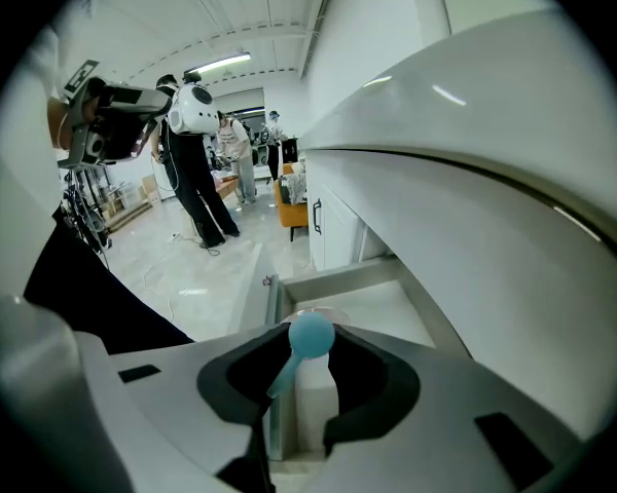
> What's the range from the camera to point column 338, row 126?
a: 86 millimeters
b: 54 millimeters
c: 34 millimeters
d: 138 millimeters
d
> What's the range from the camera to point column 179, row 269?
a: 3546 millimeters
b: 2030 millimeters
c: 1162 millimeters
c
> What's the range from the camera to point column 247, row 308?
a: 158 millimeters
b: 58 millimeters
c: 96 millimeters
a
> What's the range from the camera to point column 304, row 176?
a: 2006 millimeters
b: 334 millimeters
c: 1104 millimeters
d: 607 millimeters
c
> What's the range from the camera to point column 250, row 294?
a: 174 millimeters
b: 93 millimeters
a
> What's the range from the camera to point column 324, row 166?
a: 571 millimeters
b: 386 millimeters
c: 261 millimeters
b
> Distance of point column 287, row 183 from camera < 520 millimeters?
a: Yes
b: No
b
